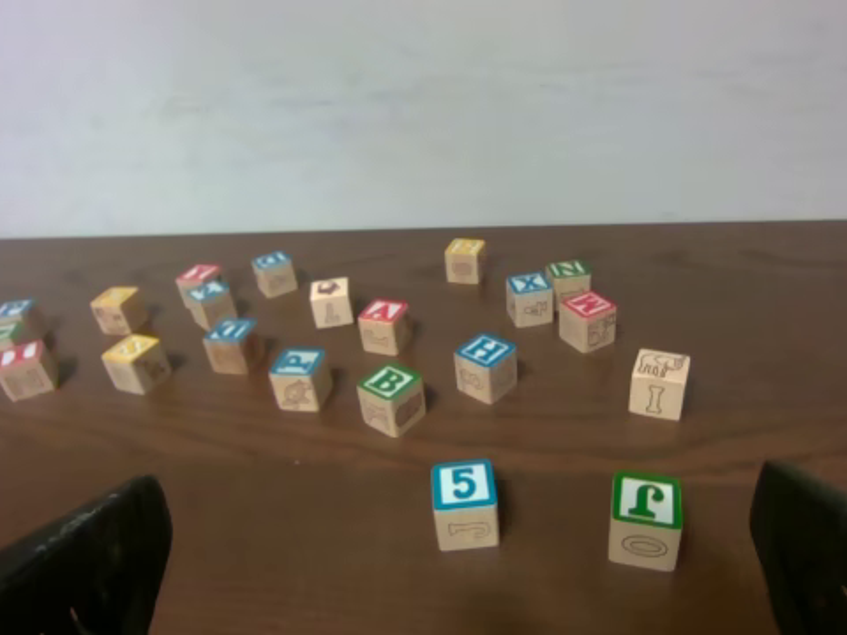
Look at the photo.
- the green block at (644, 493) - width: 30 mm.
- the green block at (644, 493) distance to camera: 264 mm.
